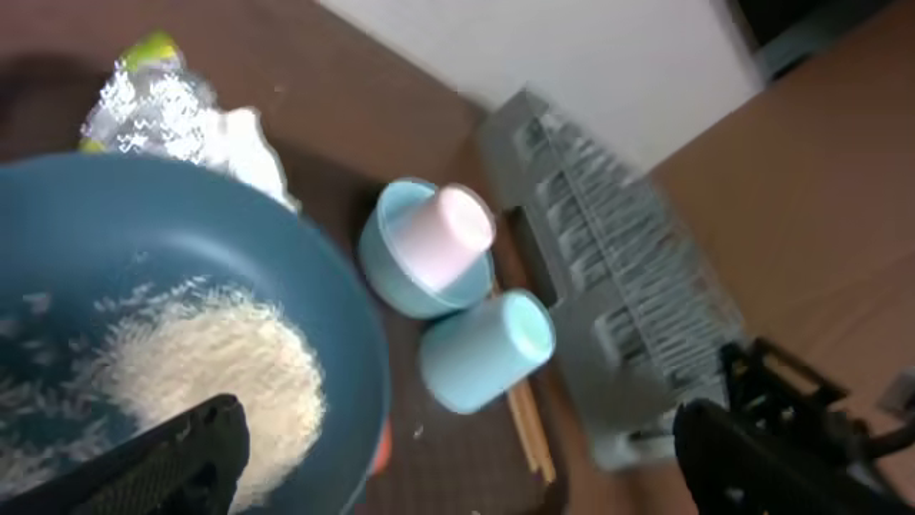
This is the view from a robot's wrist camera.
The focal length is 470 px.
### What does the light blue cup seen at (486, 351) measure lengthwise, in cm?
10.8cm end to end.

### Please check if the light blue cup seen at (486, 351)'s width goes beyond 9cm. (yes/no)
No

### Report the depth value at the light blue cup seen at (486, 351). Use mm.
I'd say 322mm.

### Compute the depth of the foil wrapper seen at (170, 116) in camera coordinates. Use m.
0.274m from the camera.

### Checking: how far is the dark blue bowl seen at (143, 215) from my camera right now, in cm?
The camera is 24.5cm from the dark blue bowl seen at (143, 215).

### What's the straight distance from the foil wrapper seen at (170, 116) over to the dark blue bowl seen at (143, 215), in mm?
That's roughly 68mm.

